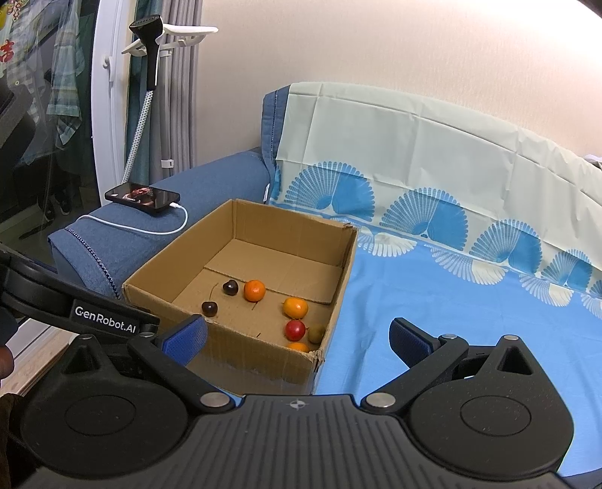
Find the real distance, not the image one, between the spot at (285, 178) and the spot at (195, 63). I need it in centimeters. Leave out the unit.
69.4
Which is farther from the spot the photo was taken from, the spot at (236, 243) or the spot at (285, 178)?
spot at (285, 178)
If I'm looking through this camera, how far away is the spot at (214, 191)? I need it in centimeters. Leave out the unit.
60.1
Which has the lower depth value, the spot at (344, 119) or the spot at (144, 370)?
spot at (144, 370)
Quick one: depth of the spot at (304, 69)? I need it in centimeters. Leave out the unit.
84.2
